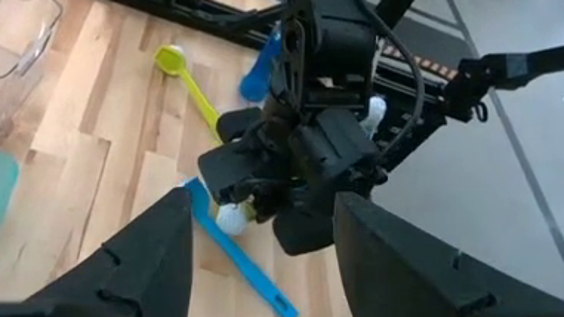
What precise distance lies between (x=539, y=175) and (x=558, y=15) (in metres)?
2.199

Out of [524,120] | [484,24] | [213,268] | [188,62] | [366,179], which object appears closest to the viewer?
[366,179]

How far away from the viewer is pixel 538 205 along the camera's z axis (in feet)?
8.018

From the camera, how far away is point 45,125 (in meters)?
0.550

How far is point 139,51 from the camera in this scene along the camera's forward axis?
2.284 feet

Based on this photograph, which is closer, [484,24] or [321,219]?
[321,219]

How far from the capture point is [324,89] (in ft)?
1.344

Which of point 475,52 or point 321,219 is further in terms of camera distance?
point 475,52

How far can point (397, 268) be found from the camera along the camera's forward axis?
7.9 cm

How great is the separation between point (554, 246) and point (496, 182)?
0.352m

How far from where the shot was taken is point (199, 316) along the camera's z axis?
1.659 ft

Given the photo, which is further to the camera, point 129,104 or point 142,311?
point 129,104

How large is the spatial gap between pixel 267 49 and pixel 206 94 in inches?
4.36

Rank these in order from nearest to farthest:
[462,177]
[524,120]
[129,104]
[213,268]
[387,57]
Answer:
1. [213,268]
2. [129,104]
3. [387,57]
4. [462,177]
5. [524,120]

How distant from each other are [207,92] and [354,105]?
336 millimetres

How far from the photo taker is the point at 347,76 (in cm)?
41.5

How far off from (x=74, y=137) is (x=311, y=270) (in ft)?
1.092

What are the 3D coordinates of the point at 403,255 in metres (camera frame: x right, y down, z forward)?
(0.018, 0.015, 0.078)

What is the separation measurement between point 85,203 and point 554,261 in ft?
7.350

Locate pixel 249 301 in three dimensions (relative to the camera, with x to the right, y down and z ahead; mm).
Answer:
(-38, 158, 543)

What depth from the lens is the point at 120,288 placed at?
0.062 m

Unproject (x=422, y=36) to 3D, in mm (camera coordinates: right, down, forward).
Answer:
(816, -723, 2889)

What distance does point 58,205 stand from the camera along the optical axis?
502mm
